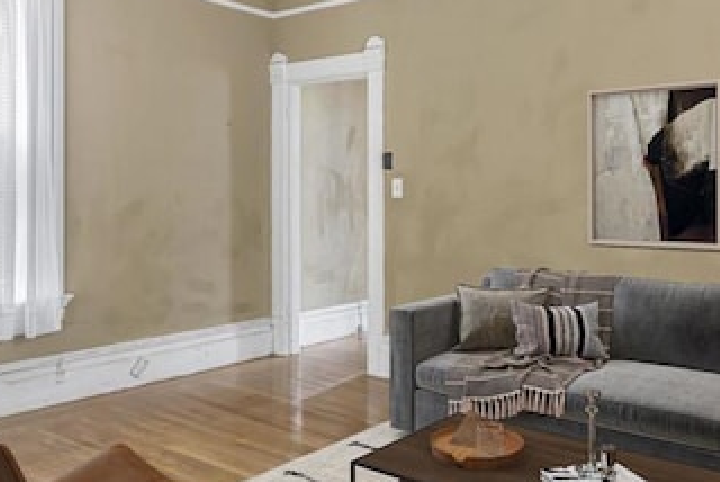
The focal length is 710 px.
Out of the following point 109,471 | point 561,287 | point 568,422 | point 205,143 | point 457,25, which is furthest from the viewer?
point 205,143

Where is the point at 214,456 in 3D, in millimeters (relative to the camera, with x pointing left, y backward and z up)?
(704, -3688, -1074)

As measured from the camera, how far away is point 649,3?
12.3 ft

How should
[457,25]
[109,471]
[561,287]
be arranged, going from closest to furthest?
[109,471] → [561,287] → [457,25]

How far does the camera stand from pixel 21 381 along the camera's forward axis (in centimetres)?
454

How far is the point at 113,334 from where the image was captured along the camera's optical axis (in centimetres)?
495

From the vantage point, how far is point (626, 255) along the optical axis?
12.7 ft

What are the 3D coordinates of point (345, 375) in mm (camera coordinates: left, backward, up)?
(81, -5153, -959)

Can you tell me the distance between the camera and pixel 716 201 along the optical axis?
3498 mm

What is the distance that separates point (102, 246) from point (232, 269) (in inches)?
41.1

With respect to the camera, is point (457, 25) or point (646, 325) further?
point (457, 25)

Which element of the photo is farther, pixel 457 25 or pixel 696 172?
pixel 457 25

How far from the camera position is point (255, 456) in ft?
12.0

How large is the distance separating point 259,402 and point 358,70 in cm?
242

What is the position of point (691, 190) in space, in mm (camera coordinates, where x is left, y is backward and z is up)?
(-1782, -3587, 271)

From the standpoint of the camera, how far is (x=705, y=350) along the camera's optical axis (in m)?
3.26

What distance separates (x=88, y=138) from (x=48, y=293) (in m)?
1.01

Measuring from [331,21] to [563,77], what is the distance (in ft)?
6.61

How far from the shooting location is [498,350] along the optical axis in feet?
12.0

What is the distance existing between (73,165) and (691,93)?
3750mm

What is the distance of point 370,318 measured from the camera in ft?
16.9

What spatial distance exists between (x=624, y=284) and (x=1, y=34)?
3777mm

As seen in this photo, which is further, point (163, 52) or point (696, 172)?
point (163, 52)
